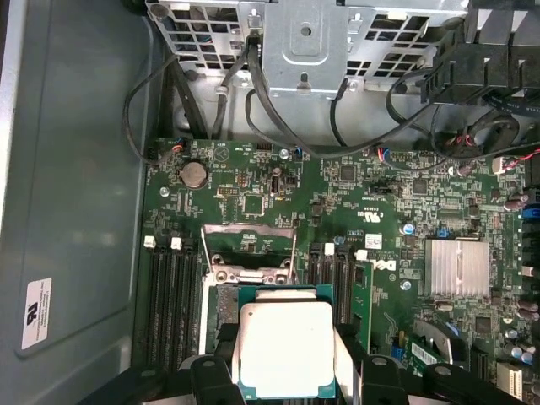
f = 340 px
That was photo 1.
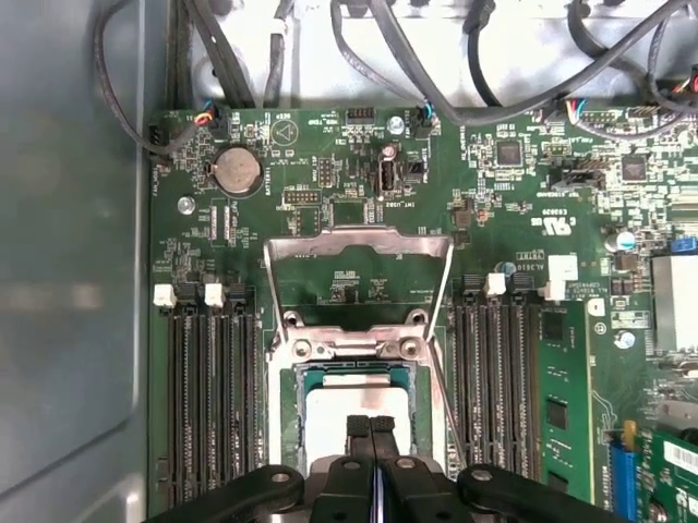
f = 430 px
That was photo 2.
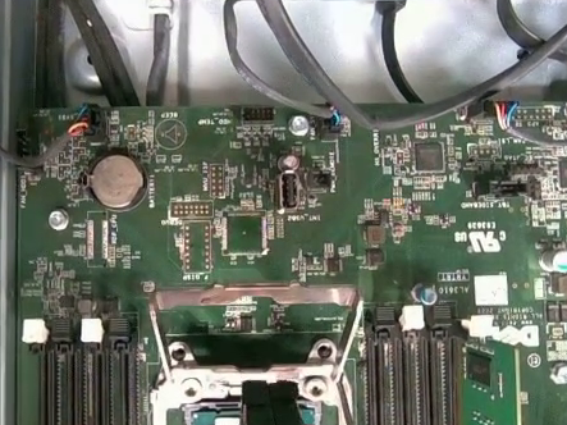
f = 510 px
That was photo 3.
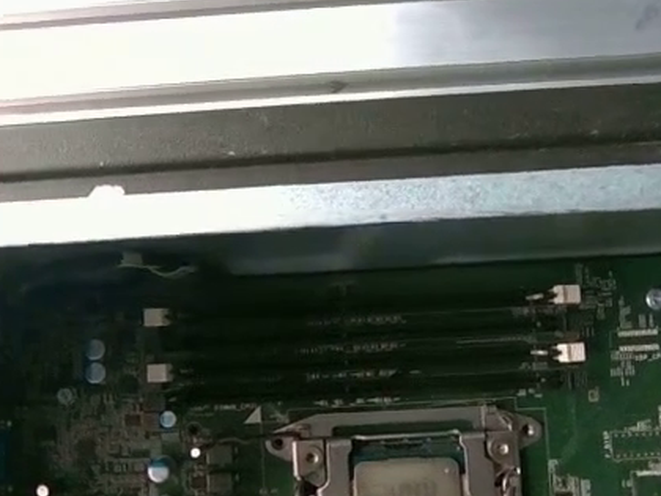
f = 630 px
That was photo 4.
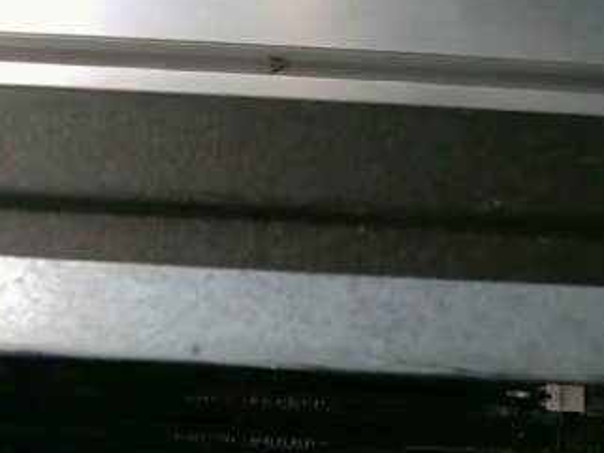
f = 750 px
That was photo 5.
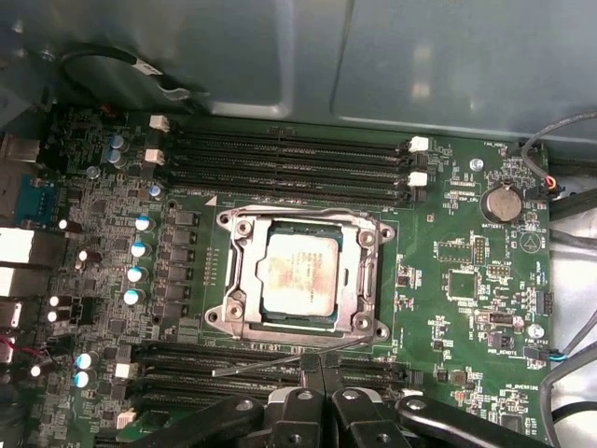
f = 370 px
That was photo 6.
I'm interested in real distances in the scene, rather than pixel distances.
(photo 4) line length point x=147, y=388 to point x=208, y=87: 0.134 m
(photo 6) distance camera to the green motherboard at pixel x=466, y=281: 0.211 m
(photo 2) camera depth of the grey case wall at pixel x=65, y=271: 0.137 m
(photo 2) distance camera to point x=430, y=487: 0.099 m
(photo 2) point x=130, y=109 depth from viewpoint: 0.181 m
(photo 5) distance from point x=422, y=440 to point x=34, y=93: 0.163 m
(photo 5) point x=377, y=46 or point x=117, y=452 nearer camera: point x=117, y=452
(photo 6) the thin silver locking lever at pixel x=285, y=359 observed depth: 0.201 m
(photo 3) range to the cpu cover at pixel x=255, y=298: 0.197 m
